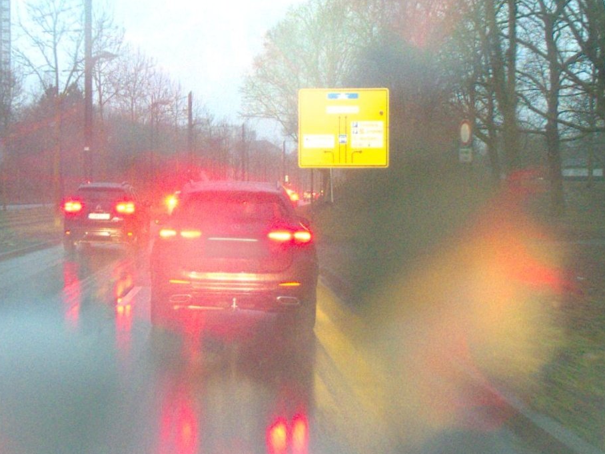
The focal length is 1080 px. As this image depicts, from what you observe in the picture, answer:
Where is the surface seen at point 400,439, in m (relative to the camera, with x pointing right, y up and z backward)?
(3.70, -7.70, -41.64)

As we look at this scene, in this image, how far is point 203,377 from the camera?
35.9ft

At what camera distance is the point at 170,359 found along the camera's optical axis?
10848 millimetres

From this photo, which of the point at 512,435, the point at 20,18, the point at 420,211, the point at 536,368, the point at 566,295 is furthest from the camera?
the point at 420,211

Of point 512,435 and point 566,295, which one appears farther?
point 566,295

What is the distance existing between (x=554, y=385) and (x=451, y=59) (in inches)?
1373

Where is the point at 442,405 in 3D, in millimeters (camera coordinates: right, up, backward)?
(5317, -6466, -41827)

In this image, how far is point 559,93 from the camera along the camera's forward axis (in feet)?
136

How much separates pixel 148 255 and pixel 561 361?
4168 millimetres

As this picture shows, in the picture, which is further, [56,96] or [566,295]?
[56,96]

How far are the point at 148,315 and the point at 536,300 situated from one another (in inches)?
207

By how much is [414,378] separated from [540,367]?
1330 inches

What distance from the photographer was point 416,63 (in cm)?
4183

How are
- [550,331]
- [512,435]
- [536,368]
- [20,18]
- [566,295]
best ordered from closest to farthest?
[512,435] → [536,368] → [550,331] → [566,295] → [20,18]

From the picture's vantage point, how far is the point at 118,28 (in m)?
35.0

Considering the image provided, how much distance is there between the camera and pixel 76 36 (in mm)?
34313

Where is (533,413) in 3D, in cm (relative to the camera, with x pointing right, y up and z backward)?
(150, -116, -717)

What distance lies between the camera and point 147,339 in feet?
35.8

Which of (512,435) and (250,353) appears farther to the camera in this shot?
(250,353)

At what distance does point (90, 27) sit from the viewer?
34843 millimetres

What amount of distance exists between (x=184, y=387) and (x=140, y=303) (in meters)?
0.93

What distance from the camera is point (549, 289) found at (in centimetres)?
1538

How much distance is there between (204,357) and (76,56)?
2549cm
